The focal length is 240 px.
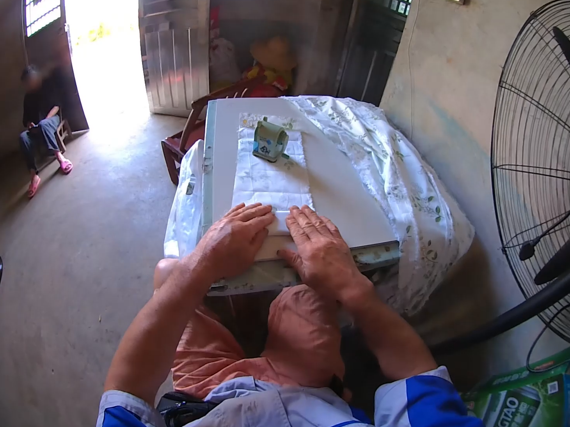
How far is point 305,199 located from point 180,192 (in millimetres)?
329

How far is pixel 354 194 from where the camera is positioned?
49.9 centimetres

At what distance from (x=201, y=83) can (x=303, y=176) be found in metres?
1.409

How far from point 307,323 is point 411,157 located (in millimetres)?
469

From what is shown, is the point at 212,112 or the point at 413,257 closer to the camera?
the point at 413,257

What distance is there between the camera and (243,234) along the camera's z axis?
34.1 centimetres

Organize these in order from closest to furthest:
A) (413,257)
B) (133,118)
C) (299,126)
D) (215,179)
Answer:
(413,257)
(215,179)
(299,126)
(133,118)

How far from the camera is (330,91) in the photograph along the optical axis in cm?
166.6

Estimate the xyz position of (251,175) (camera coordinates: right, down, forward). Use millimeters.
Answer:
(-70, -80, 492)

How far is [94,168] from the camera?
122.2 cm

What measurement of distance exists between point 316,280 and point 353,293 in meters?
0.058

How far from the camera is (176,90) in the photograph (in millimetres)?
1513

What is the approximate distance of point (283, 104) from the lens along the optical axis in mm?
716

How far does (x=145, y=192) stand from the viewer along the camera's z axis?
1.205 meters

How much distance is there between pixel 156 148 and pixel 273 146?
1323 millimetres

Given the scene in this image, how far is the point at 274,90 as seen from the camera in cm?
176.5

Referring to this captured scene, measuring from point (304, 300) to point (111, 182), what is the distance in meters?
1.348

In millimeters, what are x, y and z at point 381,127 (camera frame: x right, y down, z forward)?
(262, -235, 590)

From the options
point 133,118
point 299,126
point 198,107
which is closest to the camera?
point 299,126

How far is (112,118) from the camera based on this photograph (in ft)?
5.258

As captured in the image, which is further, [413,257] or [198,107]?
[198,107]

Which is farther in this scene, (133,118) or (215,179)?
(133,118)

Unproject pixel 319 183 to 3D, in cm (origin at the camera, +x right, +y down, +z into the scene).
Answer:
(7.3, -6.3, 50.4)
